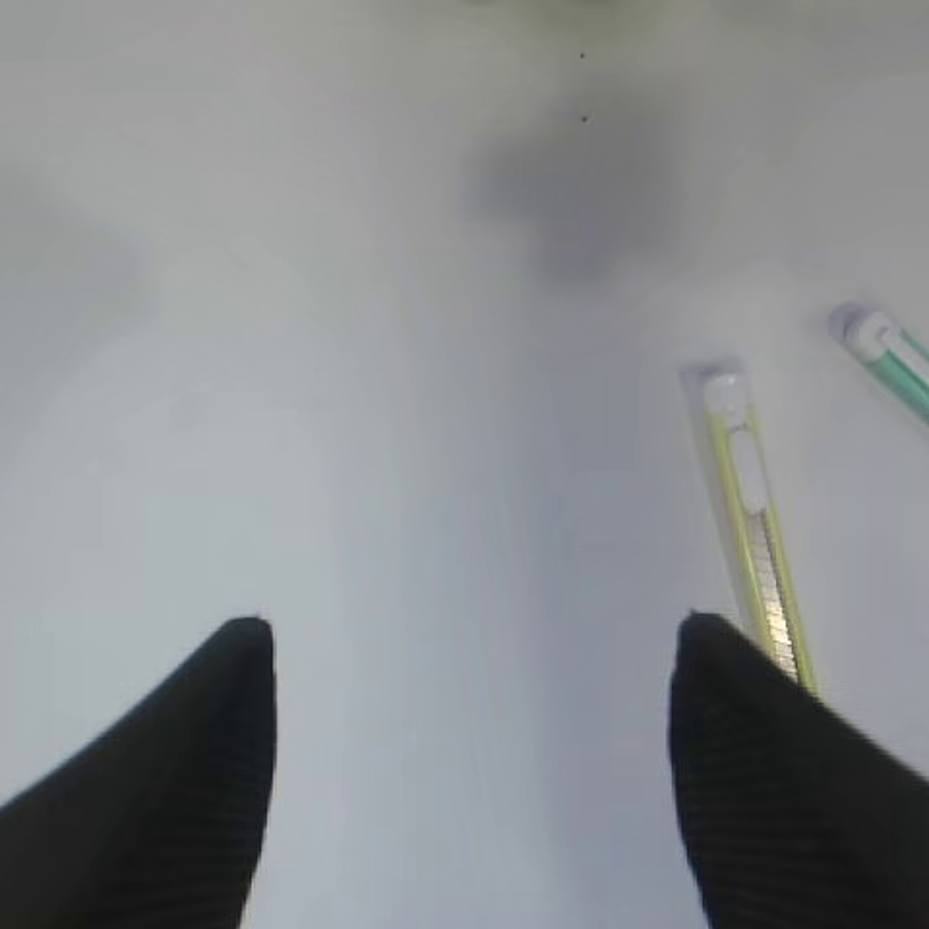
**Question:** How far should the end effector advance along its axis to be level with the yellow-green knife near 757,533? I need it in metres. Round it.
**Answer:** 0.20 m along the approach axis.

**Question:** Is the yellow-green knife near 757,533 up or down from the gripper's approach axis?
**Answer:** It's down in the gripper's frame.

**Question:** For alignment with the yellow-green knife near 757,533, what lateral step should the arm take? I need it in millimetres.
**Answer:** About 101 mm right.

